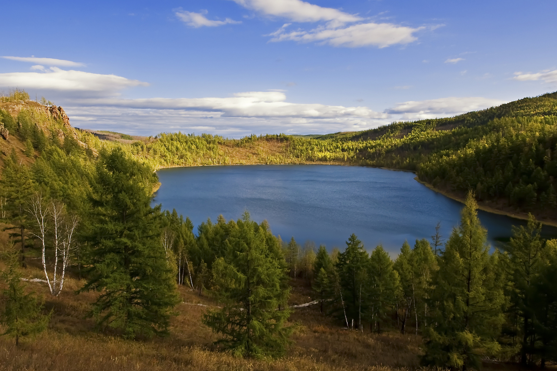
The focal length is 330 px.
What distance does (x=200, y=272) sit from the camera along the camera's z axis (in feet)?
151

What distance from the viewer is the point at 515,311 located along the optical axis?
20.4m

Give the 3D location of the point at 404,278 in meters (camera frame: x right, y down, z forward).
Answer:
(12.32, 9.17, 32.09)

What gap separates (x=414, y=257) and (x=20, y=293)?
109ft

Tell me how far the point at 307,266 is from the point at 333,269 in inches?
514

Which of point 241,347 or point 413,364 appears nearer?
point 241,347

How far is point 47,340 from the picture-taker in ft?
39.0

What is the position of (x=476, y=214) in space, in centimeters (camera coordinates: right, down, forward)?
(893, 133, 1481)

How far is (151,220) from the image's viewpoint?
46.6 feet

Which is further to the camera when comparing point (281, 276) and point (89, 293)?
point (89, 293)

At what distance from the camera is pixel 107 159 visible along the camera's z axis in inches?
540

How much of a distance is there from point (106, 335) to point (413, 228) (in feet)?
202

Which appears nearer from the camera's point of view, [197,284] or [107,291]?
[107,291]

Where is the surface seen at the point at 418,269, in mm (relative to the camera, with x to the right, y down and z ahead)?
(13112, 7948, 30746)

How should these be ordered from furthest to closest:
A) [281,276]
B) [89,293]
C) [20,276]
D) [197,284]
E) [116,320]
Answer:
[197,284]
[89,293]
[281,276]
[116,320]
[20,276]

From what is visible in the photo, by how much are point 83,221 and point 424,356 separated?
74.0 ft

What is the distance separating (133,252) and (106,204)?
2.34 m

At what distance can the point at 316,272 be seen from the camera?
42705mm

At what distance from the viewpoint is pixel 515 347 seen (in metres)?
17.8

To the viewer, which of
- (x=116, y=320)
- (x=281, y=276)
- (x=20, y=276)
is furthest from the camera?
(x=281, y=276)

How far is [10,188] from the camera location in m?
28.4

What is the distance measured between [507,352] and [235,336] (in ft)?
49.2

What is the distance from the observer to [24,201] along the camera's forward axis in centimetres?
2805
